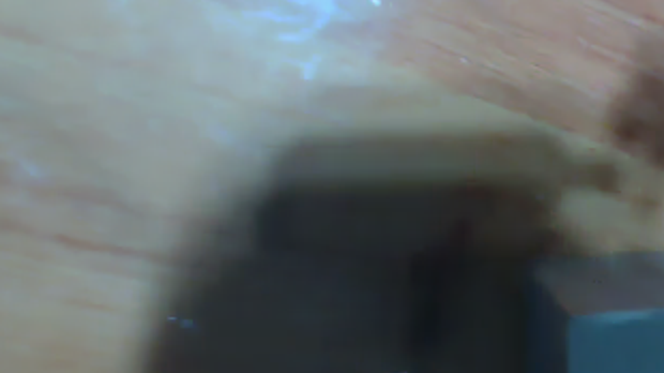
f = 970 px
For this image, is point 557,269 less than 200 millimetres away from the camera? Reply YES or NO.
NO
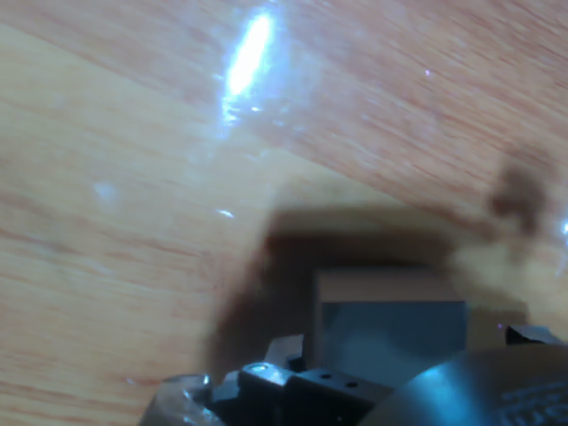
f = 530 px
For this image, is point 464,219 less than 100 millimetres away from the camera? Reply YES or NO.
NO
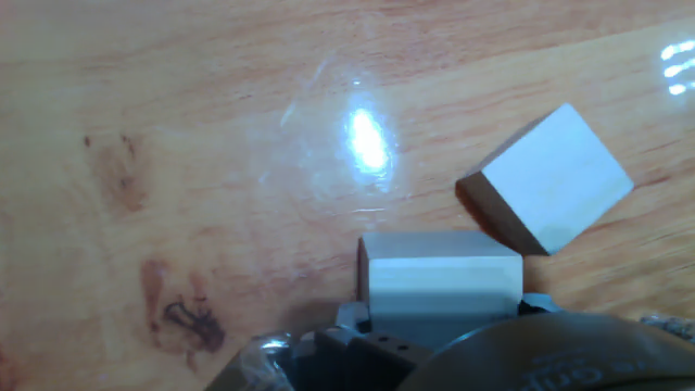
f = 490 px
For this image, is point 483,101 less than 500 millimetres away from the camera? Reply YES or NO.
YES
